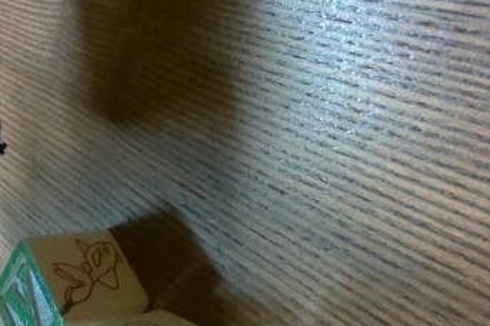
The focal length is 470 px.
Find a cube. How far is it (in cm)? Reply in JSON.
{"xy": [67, 286], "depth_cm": 12.6}
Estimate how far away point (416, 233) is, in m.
0.088
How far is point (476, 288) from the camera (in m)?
0.083
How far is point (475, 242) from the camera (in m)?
0.082
